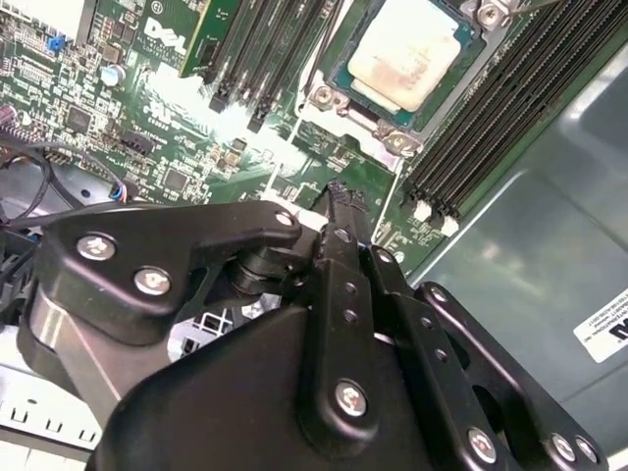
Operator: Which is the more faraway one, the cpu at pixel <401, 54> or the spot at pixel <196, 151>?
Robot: spot at pixel <196, 151>
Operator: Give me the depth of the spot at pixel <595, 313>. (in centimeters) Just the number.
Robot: 14.6
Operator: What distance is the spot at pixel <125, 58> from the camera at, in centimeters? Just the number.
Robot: 19.1
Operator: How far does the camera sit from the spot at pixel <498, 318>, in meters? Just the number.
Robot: 0.187
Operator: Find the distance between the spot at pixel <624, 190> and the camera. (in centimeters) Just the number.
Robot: 15.7
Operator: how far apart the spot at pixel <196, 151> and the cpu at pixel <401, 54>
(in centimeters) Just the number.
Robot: 11.9
